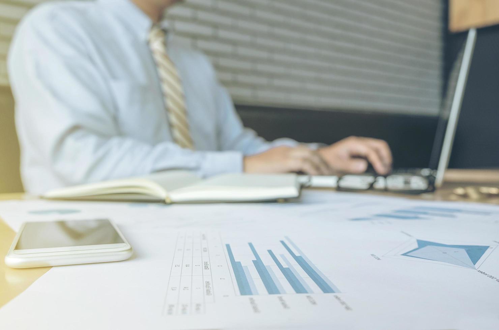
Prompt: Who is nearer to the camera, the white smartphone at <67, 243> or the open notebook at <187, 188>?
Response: Between the white smartphone at <67, 243> and the open notebook at <187, 188>, the lens is nearest to the white smartphone.

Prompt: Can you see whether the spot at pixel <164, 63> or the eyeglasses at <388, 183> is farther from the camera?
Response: Of the pair the spot at pixel <164, 63> and the eyeglasses at <388, 183>, the one farther out is the spot at pixel <164, 63>.

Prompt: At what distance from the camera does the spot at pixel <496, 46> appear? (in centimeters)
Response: The spot at pixel <496, 46> is at a depth of 66.9 cm.

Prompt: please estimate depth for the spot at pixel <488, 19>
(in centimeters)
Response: The spot at pixel <488, 19> lies at roughly 68.6 cm from the camera.

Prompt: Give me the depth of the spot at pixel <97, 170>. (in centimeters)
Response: The depth of the spot at pixel <97, 170> is 70.4 cm.

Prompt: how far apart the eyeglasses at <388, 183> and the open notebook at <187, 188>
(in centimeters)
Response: The vector from the eyeglasses at <388, 183> to the open notebook at <187, 188> has a length of 27.3 cm.

